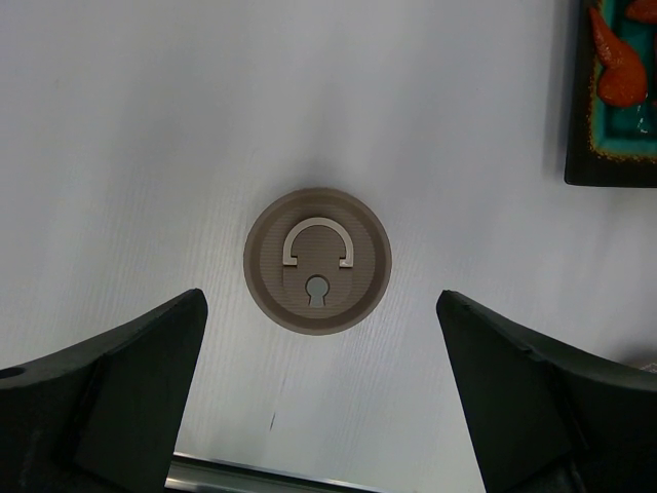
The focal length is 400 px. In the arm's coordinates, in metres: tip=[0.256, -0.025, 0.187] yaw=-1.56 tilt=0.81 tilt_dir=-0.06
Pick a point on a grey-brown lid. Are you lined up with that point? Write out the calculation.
Grey-brown lid: pixel (318, 243)
Going straight down, the gripper lands at: (312, 262)
Error right in the picture ≈ 0.005 m
Error up in the picture ≈ 0.015 m
Picture right, in the arm's axes = (cos(yaw), sin(yaw)) = (cos(-1.56), sin(-1.56)) = (0.011, -1.000)
Picture up, in the arm's axes = (-sin(yaw), cos(yaw)) = (1.000, 0.011)
Move = error right × picture right + error up × picture up = 0.005 × (0.011, -1.000) + 0.015 × (1.000, 0.011) = (0.015, -0.005) m
New position = tip + move = (0.256, -0.025) + (0.015, -0.005) = (0.271, -0.030) m
Distance to move = √(0.015² + (-0.005)²) = 0.016 m
Lined up (within 0.02 m)? 0.016 < 0.02, so yes
